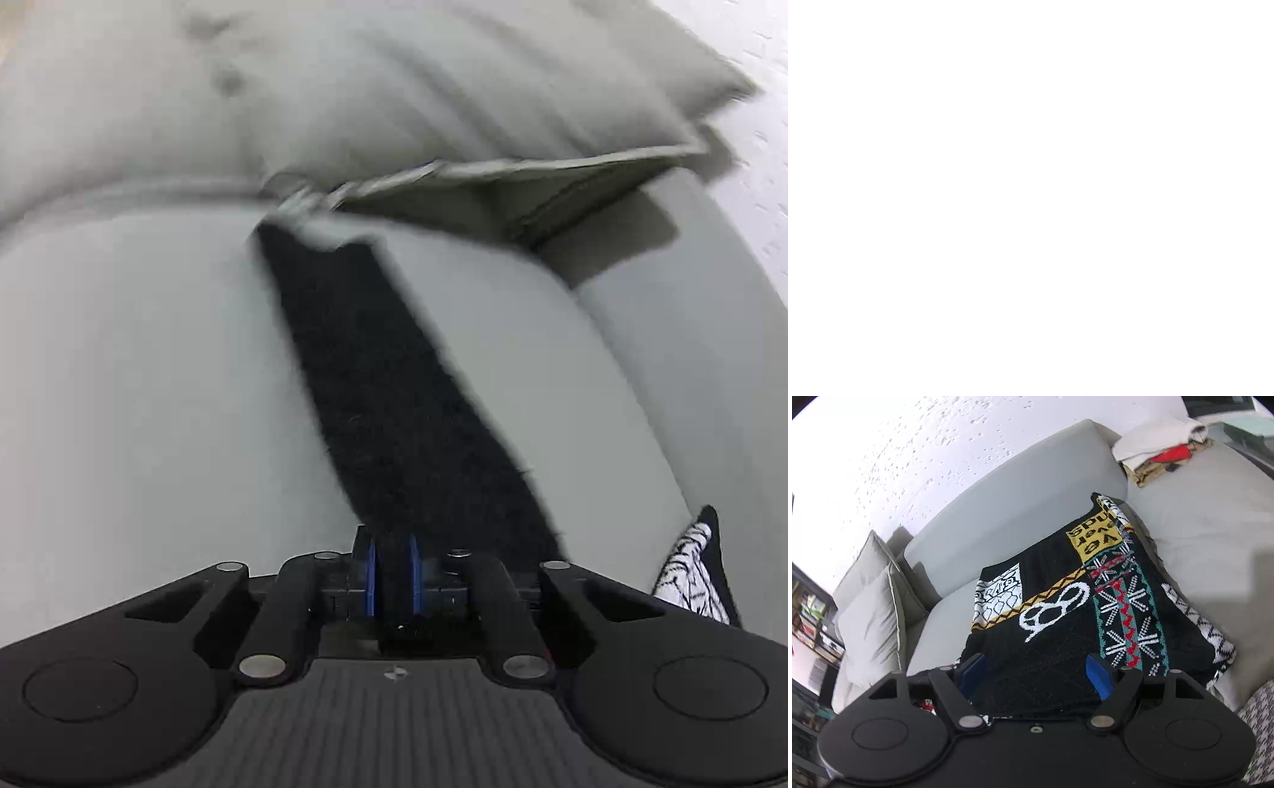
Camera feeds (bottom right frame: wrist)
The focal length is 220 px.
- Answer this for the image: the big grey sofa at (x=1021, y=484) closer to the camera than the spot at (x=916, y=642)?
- yes
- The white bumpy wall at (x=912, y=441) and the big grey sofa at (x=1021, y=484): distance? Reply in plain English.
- Just about 48.8 cm.
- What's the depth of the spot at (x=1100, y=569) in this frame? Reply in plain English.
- That's 42.6 cm.
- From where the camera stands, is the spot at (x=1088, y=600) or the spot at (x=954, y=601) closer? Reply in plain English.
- Closer: the spot at (x=1088, y=600)
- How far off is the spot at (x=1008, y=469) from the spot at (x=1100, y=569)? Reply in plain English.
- Best guess: 42.7 cm.
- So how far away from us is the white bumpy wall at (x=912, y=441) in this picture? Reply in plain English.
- Around 57.9 cm.
